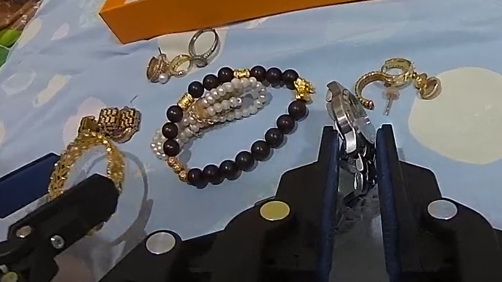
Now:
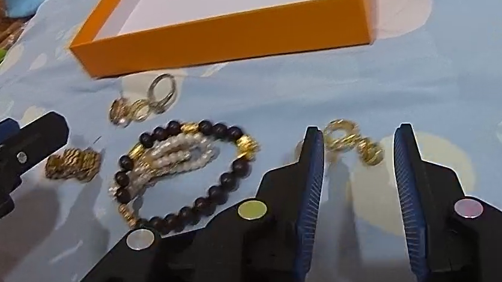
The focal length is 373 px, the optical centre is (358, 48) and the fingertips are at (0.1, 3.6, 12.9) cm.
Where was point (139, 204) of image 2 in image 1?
[187, 157]
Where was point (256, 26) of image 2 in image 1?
out of view
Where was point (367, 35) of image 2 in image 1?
out of view
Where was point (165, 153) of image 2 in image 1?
[217, 100]
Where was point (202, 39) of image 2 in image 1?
out of view
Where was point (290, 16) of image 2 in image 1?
out of view
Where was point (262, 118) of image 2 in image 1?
[318, 60]
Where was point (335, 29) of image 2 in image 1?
out of view
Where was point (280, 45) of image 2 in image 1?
out of view
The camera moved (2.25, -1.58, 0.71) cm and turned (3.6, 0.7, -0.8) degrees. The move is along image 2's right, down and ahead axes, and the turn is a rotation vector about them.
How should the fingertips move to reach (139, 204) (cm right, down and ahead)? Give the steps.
Same point in image 1: (187, 157)
Lens distortion: too large to triangulate
Depth: about 14.5 cm
Right of the camera: about -10.5 cm
Down from the camera: about 7.6 cm
Offset = (right, down, depth) - fingertips = (-10.5, 7.6, 14.5) - (0.1, 3.6, 12.9) = (-10.6, 4.0, 1.6) cm
Between the fingers? no
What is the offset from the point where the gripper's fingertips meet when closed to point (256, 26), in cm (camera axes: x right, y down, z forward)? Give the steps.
Same point in image 1: out of view, so can't triangulate
Depth: about 18.4 cm
Right of the camera: about -5.2 cm
Down from the camera: about -1.1 cm
Offset = (right, down, depth) - fingertips = (-5.2, -1.1, 18.4) - (0.1, 3.6, 12.9) = (-5.3, -4.7, 5.5) cm
Between the fingers? no
